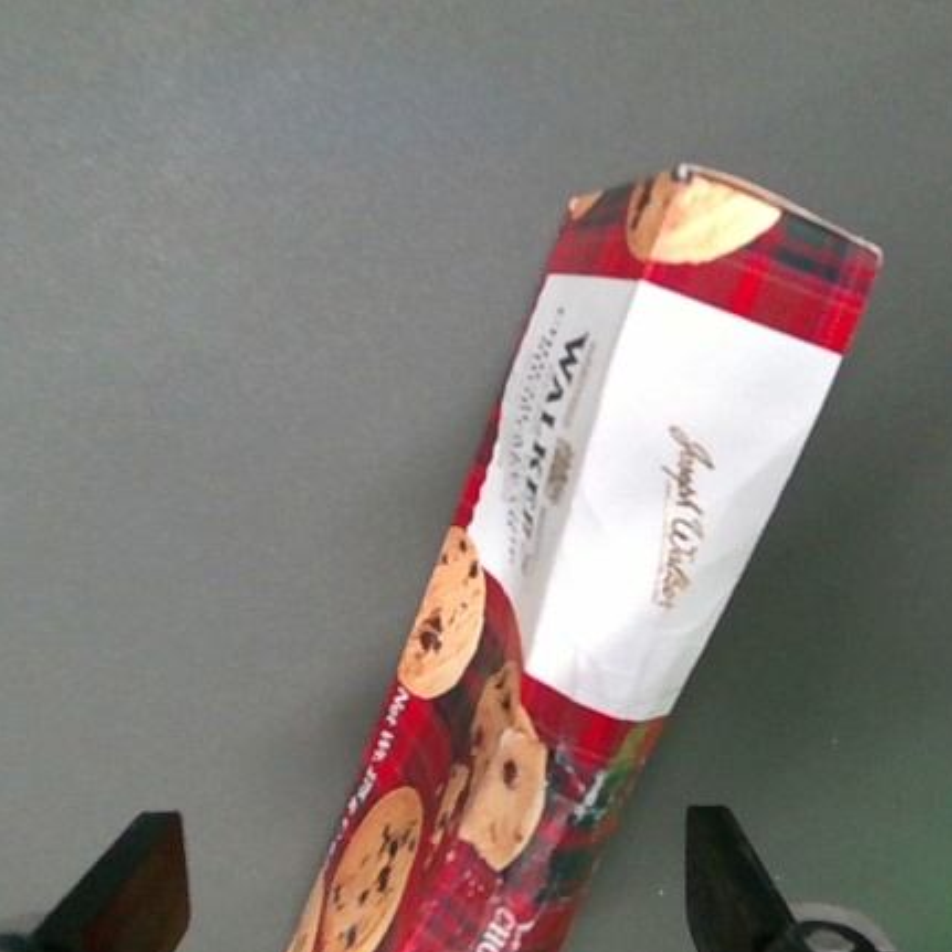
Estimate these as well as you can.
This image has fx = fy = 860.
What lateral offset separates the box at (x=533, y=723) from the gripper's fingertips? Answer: 19 millimeters right.
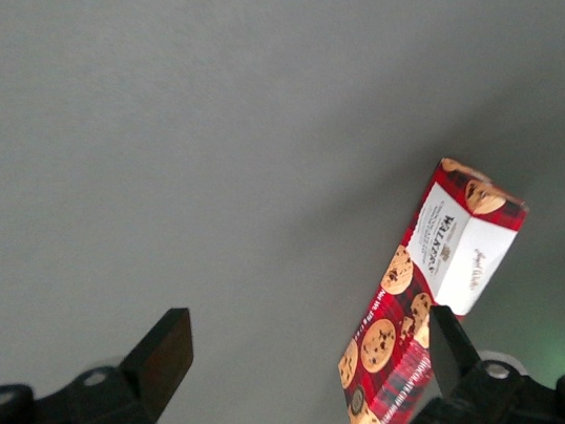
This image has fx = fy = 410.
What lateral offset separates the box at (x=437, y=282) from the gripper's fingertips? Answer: 89 millimeters right.
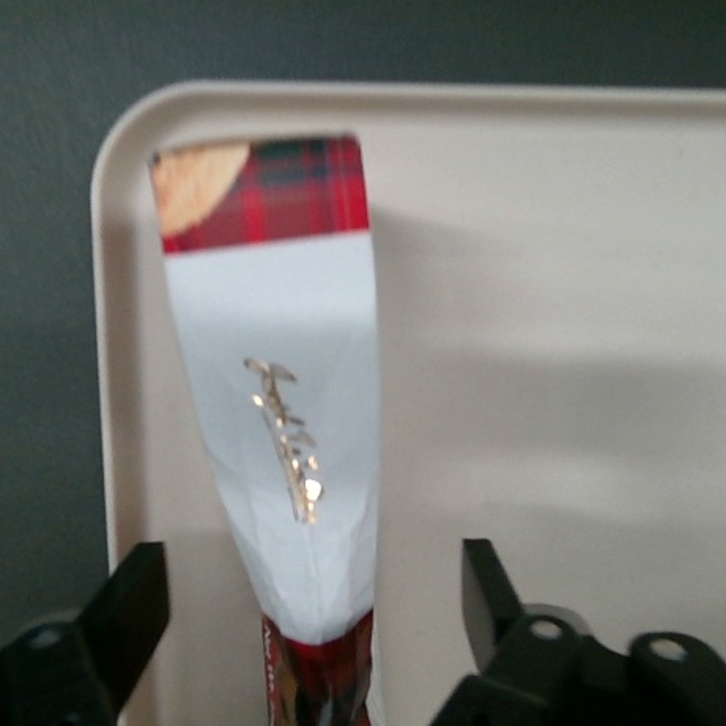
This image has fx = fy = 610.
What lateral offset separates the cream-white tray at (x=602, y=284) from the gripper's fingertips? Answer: 93 millimeters right.
